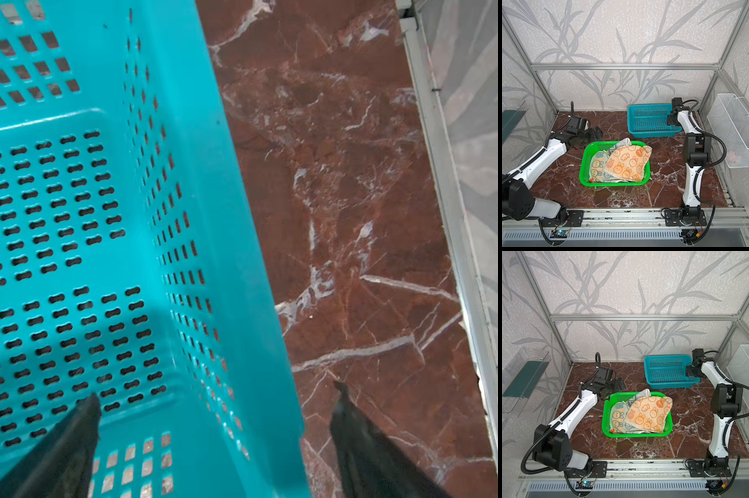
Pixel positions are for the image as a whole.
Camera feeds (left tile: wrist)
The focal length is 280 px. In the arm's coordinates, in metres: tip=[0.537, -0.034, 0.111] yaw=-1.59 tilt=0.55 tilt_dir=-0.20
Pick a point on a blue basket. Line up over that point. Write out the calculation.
Blue basket: at (202, 216)
Where the gripper would land: (196, 356)
Error right in the picture: about -0.004 m
Error up in the picture: about 0.057 m
Picture right, in the arm's axes = (cos(yaw), sin(yaw)) = (cos(-1.59), sin(-1.59)) = (-0.019, -1.000)
Picture up, in the arm's axes = (-sin(yaw), cos(yaw)) = (1.000, -0.019)
Move = error right * picture right + error up * picture up = -0.004 * (-0.019, -1.000) + 0.057 * (1.000, -0.019) = (0.057, 0.003) m
Goal = tip + move = (0.537, -0.034) + (0.057, 0.003) = (0.594, -0.031) m
Distance to move = sqrt(0.057^2 + 0.003^2) = 0.057 m
Lined up before moving (within 0.02 m)? 0.057 >= 0.02, so no
